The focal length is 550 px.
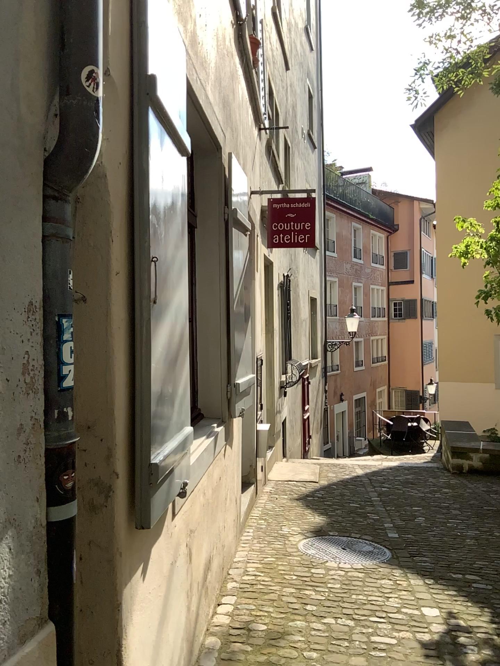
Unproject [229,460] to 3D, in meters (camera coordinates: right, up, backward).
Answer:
(-0.15, -0.87, -3.71)

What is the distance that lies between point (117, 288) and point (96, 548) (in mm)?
769

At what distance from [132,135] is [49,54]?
0.37 meters

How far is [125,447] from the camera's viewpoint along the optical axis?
5.51 feet

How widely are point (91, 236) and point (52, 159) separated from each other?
0.29 m

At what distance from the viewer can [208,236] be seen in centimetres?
352

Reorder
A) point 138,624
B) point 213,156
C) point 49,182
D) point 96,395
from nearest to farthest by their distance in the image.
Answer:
point 49,182
point 96,395
point 138,624
point 213,156

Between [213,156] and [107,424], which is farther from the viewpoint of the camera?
[213,156]

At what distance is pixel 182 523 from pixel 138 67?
1.72 meters

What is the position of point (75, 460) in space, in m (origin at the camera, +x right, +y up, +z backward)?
(-0.49, -0.36, -1.55)

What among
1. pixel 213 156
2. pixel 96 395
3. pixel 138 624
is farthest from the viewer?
pixel 213 156

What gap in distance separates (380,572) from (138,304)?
2.92 metres

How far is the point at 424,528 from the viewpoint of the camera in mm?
4707

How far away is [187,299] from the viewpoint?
2668mm

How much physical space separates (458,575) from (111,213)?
3.40 metres

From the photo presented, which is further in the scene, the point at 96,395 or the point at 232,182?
the point at 232,182

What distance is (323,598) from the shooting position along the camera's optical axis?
330 cm

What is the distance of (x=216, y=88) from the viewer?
3541mm

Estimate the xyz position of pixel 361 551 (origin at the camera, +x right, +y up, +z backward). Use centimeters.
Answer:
(82, -163, -409)

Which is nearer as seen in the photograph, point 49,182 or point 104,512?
point 49,182

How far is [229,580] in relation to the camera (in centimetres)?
353

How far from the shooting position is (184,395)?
7.46 ft

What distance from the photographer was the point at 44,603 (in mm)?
1294
